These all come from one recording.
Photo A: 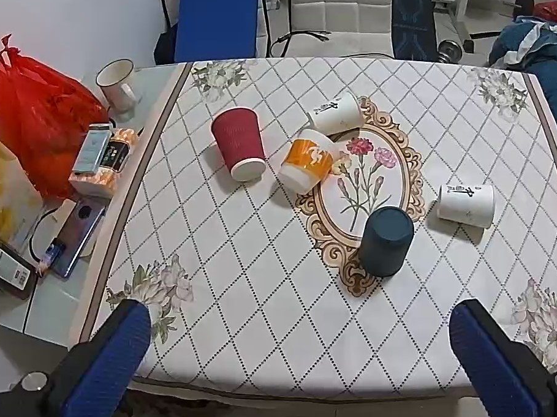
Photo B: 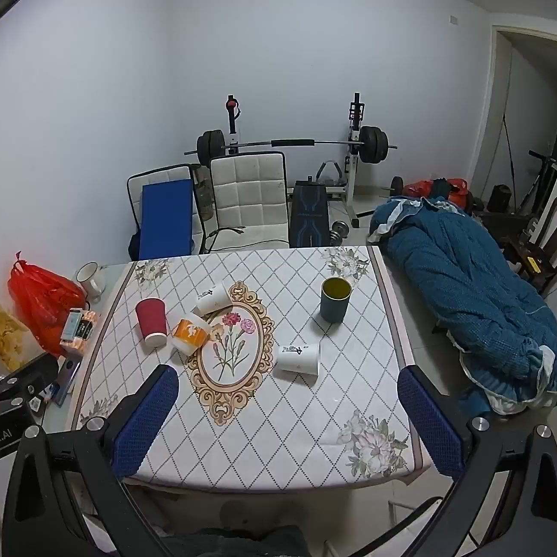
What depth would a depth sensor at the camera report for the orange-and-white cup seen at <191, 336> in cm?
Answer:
roughly 58.2 cm
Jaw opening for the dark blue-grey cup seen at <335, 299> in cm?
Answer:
roughly 6.8 cm
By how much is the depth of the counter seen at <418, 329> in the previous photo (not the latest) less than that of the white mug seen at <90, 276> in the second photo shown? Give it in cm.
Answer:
19.8 cm
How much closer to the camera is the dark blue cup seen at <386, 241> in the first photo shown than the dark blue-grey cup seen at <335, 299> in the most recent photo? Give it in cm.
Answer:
12.4 cm
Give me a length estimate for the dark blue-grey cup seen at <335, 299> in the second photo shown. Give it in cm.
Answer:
roughly 12.1 cm
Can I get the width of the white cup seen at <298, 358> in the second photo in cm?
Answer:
roughly 5.9 cm
